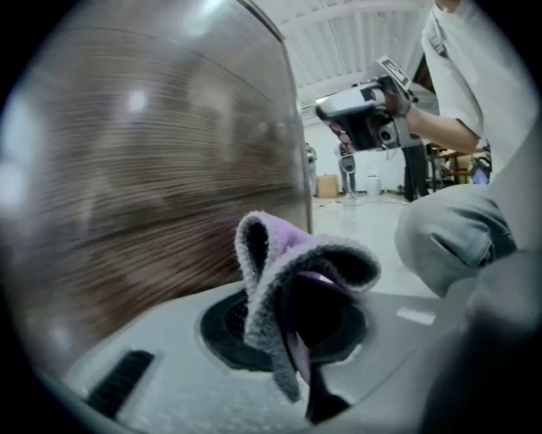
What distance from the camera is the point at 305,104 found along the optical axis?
298.6 cm

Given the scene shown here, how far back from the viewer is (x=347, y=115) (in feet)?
0.420

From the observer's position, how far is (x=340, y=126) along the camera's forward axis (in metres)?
0.146

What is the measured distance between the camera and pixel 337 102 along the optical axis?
119 millimetres

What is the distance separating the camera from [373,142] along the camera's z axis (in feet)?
0.509

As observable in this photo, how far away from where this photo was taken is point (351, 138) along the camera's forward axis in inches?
6.30
